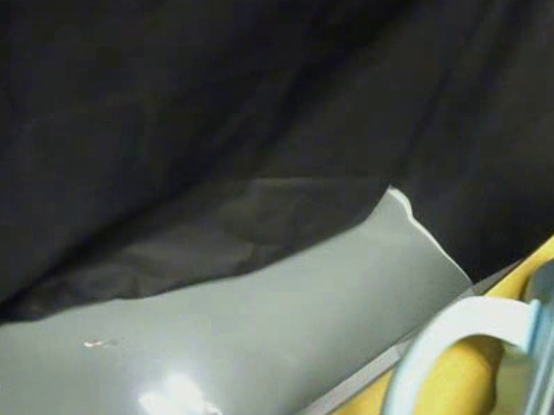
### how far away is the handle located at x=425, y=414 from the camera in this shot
18.7cm

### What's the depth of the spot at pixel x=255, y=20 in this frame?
43.1cm

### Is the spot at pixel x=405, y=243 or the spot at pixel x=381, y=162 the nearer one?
the spot at pixel x=381, y=162

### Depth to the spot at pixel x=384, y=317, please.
93.8cm

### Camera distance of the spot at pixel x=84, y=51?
35.1cm

